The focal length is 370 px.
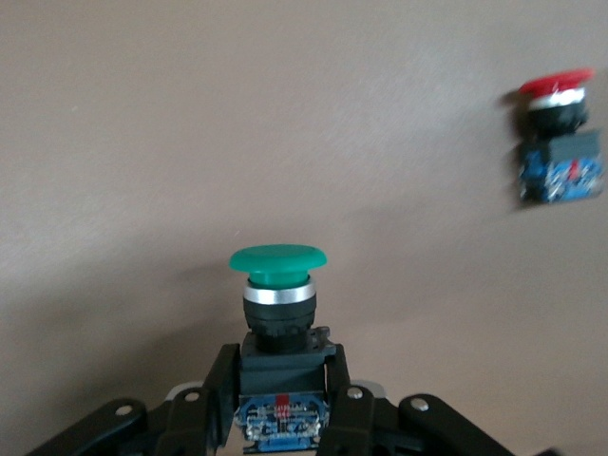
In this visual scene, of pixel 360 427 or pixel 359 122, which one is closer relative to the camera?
pixel 360 427

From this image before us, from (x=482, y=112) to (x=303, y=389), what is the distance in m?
0.211

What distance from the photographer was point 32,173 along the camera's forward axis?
0.773ft

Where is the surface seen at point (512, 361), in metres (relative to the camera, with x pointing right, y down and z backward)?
(0.150, 0.096, -0.266)

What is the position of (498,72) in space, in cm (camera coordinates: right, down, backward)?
(12.8, -10.4, -24.2)

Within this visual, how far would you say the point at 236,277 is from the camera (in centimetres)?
24.9

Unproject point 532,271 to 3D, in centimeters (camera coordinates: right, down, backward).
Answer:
(16.1, 3.0, -25.9)

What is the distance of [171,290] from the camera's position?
248 mm

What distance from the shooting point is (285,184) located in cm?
24.4

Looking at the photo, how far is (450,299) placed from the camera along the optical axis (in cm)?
25.8

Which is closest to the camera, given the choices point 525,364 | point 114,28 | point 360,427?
point 360,427

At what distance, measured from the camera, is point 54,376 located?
0.823 feet

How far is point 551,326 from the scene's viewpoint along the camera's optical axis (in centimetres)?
26.4

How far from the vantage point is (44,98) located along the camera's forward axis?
9.09 inches

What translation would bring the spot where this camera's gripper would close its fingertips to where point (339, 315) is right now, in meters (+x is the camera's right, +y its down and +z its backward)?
(0.034, 0.000, -0.092)

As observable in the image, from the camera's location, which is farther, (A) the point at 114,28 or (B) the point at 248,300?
(A) the point at 114,28

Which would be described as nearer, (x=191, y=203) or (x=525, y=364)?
(x=191, y=203)

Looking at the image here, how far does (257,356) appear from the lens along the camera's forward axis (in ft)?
0.459

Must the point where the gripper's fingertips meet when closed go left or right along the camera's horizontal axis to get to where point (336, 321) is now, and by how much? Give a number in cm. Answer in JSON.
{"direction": "right", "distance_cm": 3.2}

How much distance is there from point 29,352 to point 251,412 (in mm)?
200

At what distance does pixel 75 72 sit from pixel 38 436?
248 mm

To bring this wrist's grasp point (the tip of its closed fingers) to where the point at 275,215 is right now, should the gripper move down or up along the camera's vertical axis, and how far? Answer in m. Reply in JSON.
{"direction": "up", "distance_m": 0.069}

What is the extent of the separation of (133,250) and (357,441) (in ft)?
0.674

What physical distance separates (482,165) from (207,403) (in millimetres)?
224

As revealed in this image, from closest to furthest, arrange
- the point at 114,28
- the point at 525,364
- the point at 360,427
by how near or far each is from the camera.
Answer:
the point at 360,427, the point at 114,28, the point at 525,364

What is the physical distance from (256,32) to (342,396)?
21.8 cm

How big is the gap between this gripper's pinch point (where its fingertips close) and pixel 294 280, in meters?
0.046
